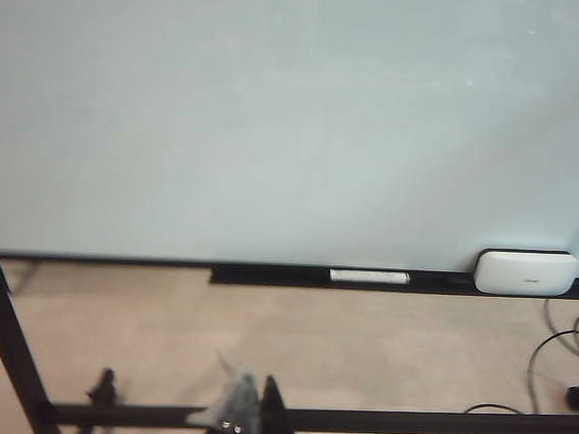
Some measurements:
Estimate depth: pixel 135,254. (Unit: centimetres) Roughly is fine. Roughly 64 centimetres.
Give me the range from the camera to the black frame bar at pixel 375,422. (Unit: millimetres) Roughly 839 millimetres.
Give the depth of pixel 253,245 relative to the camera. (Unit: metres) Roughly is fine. Roughly 0.63 metres.
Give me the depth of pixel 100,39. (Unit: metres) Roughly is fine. Roughly 0.48 metres.
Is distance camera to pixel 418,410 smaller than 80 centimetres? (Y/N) N.
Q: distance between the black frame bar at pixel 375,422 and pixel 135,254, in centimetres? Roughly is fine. Roughly 52 centimetres.
